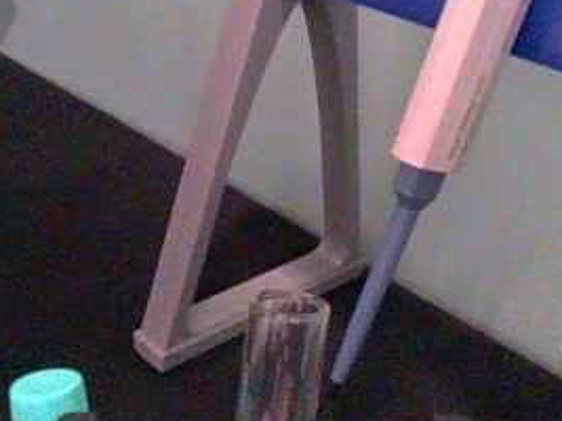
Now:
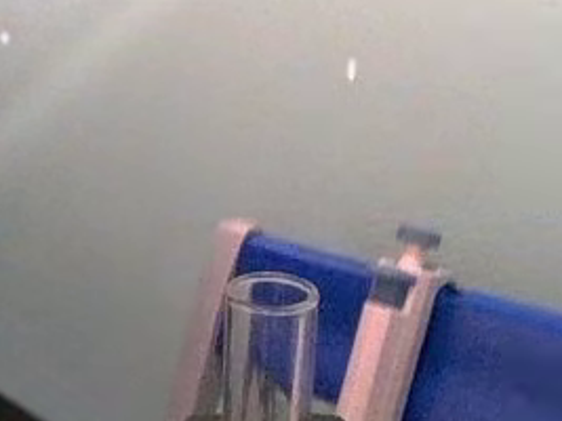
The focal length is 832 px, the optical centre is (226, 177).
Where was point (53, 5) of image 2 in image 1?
out of view
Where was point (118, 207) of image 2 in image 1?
out of view
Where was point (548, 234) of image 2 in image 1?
out of view
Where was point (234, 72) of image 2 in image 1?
out of view
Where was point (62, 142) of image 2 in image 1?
out of view
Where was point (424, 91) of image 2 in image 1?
out of view
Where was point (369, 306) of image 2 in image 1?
out of view
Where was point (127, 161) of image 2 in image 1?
out of view
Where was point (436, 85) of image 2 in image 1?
out of view
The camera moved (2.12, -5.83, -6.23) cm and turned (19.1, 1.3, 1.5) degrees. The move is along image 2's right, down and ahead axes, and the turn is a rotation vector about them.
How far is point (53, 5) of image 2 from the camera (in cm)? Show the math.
In image 1: out of view, so can't triangulate
Depth ~ 76.5 cm
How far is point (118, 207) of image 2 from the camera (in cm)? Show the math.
In image 1: out of view, so can't triangulate
Depth ~ 71.5 cm
